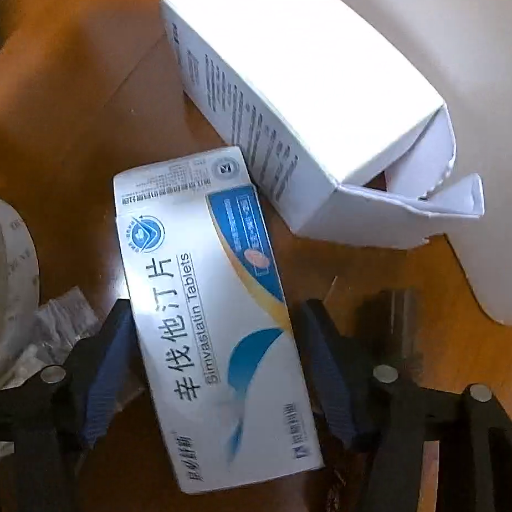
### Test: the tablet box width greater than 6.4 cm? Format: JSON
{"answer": false}

